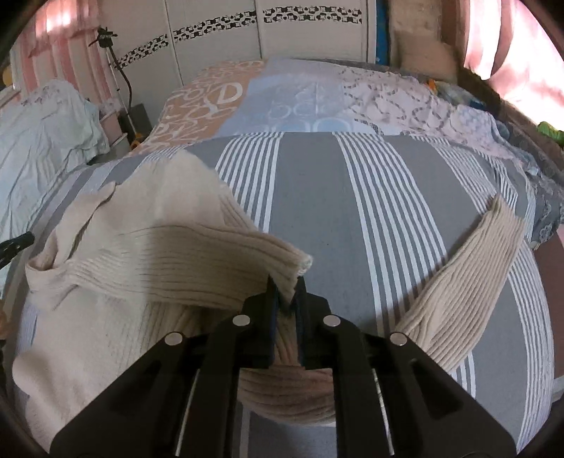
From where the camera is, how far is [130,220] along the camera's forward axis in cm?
20.4

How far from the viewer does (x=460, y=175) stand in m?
0.240

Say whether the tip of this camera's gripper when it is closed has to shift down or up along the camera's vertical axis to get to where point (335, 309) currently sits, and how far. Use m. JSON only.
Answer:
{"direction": "down", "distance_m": 0.026}

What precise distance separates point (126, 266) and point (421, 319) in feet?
0.808

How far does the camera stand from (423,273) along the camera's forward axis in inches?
6.22

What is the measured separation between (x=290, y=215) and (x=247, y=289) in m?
0.107

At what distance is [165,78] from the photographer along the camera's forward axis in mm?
1747

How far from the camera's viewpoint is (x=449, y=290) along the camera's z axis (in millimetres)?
142

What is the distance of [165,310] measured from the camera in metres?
0.135

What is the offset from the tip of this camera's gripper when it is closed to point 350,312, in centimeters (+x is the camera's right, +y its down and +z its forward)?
(5.0, 2.8, 1.9)

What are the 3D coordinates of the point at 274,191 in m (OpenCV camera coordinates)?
(-0.009, -0.038, 0.240)

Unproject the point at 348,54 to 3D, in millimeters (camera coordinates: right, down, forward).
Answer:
(611, -1601, 1491)

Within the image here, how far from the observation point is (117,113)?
5.454 ft

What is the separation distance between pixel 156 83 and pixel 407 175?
2.722 metres

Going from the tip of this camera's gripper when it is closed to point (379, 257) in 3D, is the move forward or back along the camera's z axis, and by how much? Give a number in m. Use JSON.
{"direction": "forward", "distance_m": 0.046}

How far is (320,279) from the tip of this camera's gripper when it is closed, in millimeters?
50

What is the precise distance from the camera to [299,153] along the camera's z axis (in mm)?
288

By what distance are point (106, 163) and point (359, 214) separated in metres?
0.536

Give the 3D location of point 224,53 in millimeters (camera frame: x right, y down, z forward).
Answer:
(-573, -1712, 1595)

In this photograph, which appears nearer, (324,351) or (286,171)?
(324,351)

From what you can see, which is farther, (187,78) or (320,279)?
(187,78)

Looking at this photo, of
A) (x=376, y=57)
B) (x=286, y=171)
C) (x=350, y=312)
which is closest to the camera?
(x=350, y=312)

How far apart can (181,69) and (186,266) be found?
251.9 cm

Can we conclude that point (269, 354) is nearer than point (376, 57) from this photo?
Yes

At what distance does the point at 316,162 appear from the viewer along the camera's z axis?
268 millimetres

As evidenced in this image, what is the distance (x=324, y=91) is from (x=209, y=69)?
3.466 ft

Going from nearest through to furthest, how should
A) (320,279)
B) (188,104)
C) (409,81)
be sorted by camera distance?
(320,279) < (188,104) < (409,81)
